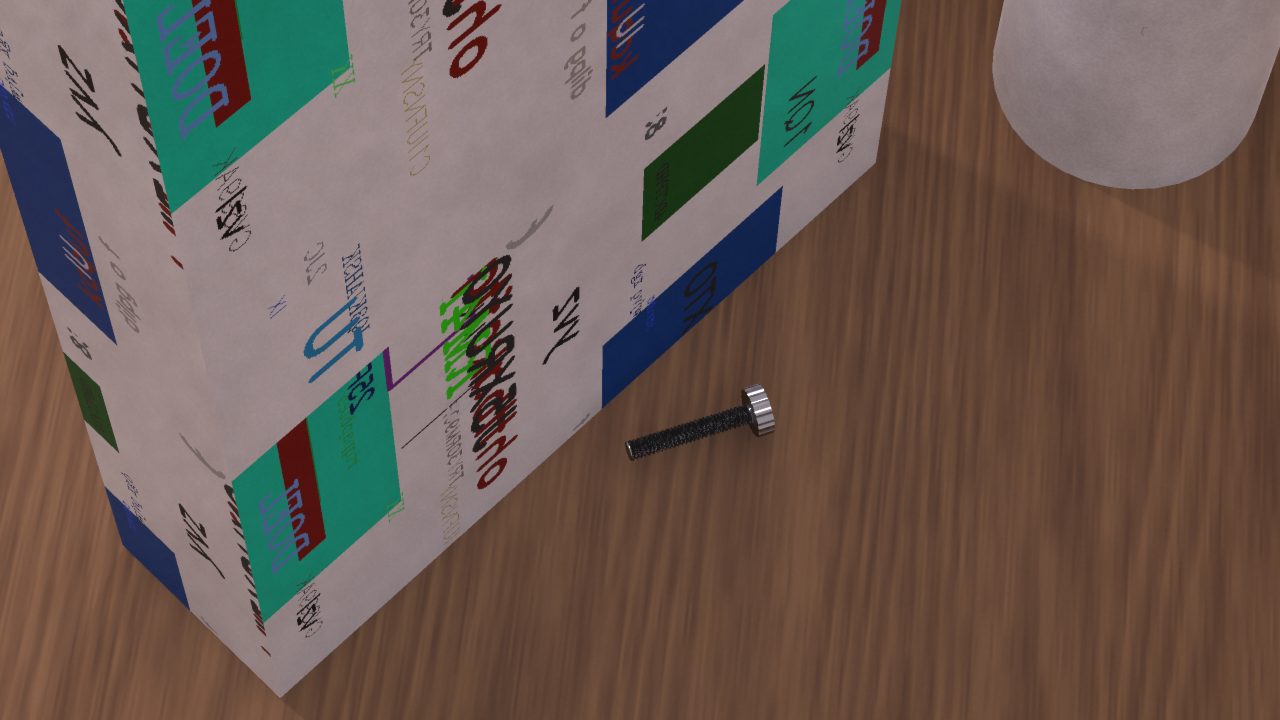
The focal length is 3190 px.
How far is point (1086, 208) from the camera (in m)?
0.779
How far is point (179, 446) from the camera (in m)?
0.628
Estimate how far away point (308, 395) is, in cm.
61.6
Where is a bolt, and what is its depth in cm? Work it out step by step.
Pixel: (710, 425)
Edges: (628, 453), (770, 406)
Apparent size = sqrt((770 - 628)^2 + (453 - 406)^2) = 150 px
Actual size: about 3.5 cm
Distance = focal length * actual size / apparent size = 3190 * 3.5 / 150 = 74.4 cm
